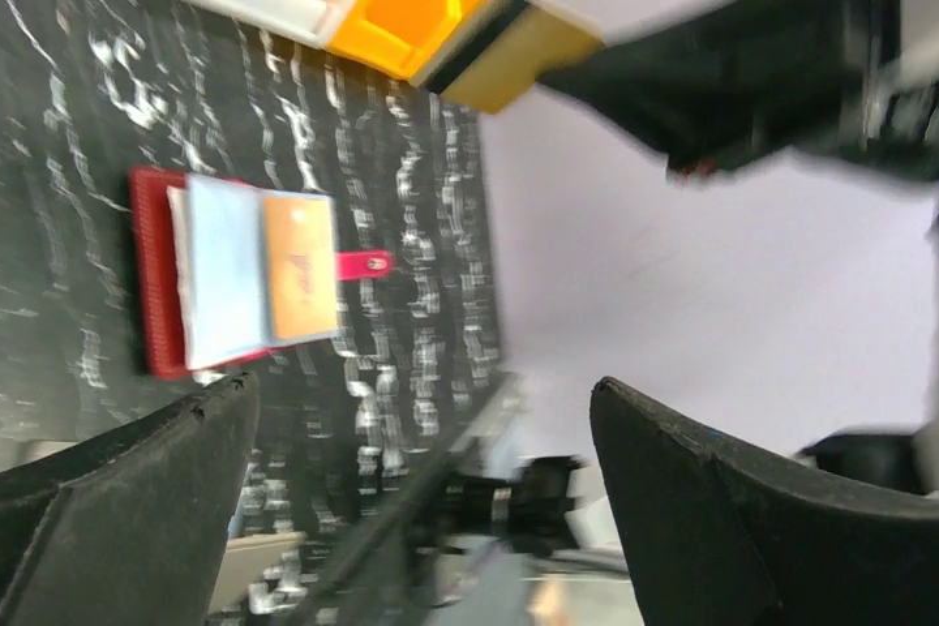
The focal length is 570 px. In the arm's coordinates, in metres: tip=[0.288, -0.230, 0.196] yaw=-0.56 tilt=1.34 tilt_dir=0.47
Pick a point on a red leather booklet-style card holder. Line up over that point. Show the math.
Red leather booklet-style card holder: at (365, 264)
Where the gripper would land: (11, 383)
Error right in the image ≈ 0.235 m
Error up in the image ≈ 0.093 m
Image right, in the arm's axes = (cos(yaw), sin(yaw)) = (cos(-0.56), sin(-0.56)) = (0.847, -0.531)
Image up, in the arm's axes = (-sin(yaw), cos(yaw)) = (0.531, 0.847)
Move = error right * image right + error up * image up = 0.235 * (0.847, -0.531) + 0.093 * (0.531, 0.847) = (0.248, -0.046) m
Target = tip + move = (0.288, -0.230) + (0.248, -0.046) = (0.536, -0.276) m
Distance to move = sqrt(0.248^2 + (-0.046)^2) = 0.252 m
Lined up already (within 0.02 m)? 0.252 >= 0.02, so no
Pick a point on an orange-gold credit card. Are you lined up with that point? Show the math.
Orange-gold credit card: at (300, 238)
Where the gripper would land: (11, 383)
Error right in the image ≈ 0.146 m
Error up in the image ≈ 0.091 m
Image right, in the arm's axes = (cos(yaw), sin(yaw)) = (cos(-0.56), sin(-0.56)) = (0.847, -0.531)
Image up, in the arm's axes = (-sin(yaw), cos(yaw)) = (0.531, 0.847)
Move = error right * image right + error up * image up = 0.146 * (0.847, -0.531) + 0.091 * (0.531, 0.847) = (0.172, 0.000) m
Target = tip + move = (0.288, -0.230) + (0.172, 0.000) = (0.460, -0.230) m
Distance to move = sqrt(0.172^2 + 0.000^2) = 0.172 m
Lined up (within 0.02 m)? 0.172 >= 0.02, so no
